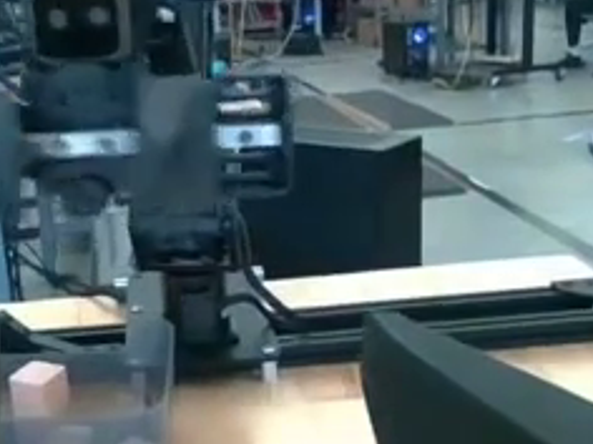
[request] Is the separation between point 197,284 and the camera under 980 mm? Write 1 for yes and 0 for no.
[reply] 1
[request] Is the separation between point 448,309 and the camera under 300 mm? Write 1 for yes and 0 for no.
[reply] 0
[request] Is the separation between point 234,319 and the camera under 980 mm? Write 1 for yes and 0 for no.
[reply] 1
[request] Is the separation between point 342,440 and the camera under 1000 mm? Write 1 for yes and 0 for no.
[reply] 1
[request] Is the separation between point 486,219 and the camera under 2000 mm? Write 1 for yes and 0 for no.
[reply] 0
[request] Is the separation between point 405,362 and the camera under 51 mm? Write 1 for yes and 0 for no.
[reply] 0
